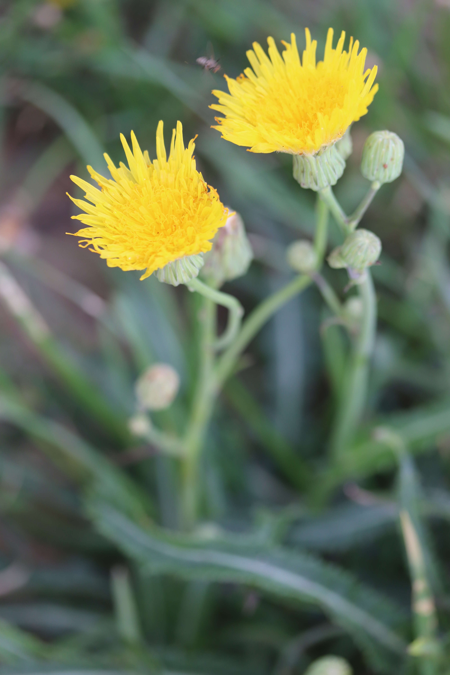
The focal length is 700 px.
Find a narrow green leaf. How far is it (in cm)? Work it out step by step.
Location: (261, 574)
Opposite edges: (88, 509), (396, 623)
Size in pixels = √((396 - 88)² + (623 - 509)²) = 328 px
Actual size ≈ 8.8 cm
Distance = focal length × actual size / size in pixels = 700 × 8.8 / 328 = 18.8 cm
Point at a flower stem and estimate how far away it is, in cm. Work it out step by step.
Location: (200, 414)
Opposite edges: (187, 529), (202, 284)
Size in pixels = √((202 - 187)² + (529 - 284)²) = 245 px
Actual size ≈ 6.9 cm
Distance = focal length × actual size / size in pixels = 700 × 6.9 / 245 = 19.7 cm
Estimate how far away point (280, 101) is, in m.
0.15
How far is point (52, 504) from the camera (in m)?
0.26
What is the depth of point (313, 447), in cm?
26.5
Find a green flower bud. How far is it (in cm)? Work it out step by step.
Location: (228, 252)
Opposite edges: (217, 284), (241, 218)
Size in pixels = √((241 - 217)² + (284 - 218)²) = 70 px
Actual size ≈ 1.7 cm
Distance = focal length × actual size / size in pixels = 700 × 1.7 / 70 = 17.0 cm
